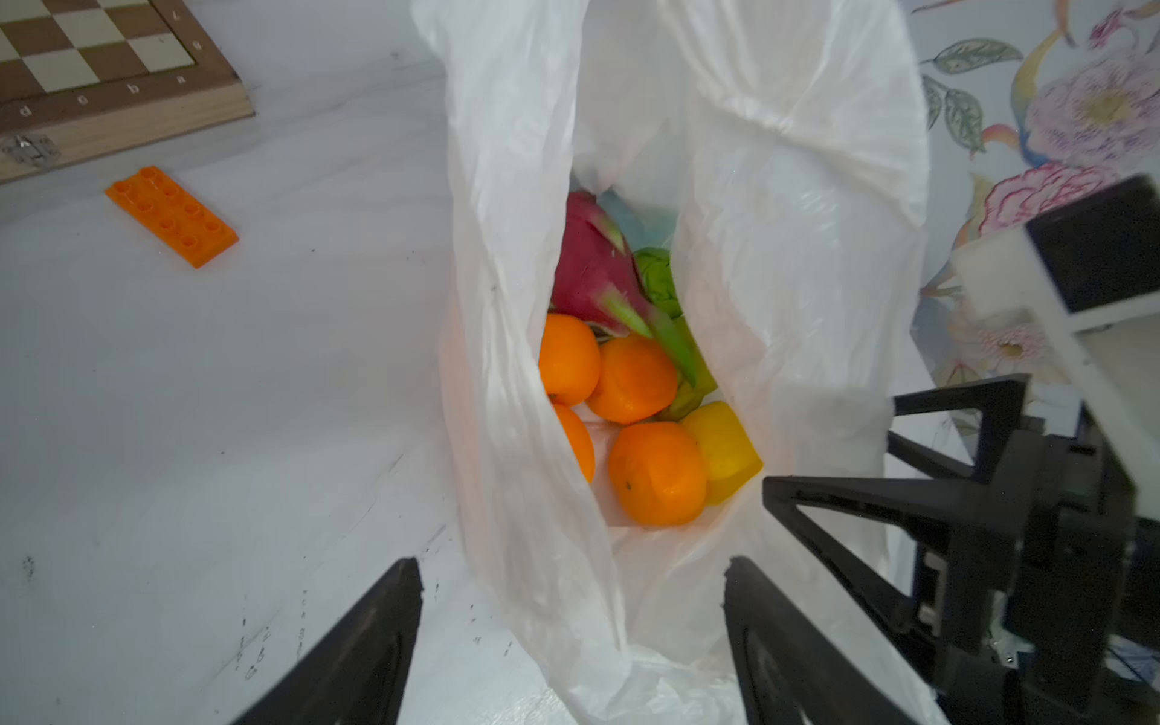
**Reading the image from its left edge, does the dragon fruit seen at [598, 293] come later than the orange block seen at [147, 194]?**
Yes

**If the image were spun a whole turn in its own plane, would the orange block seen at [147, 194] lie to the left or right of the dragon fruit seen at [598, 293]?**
Left

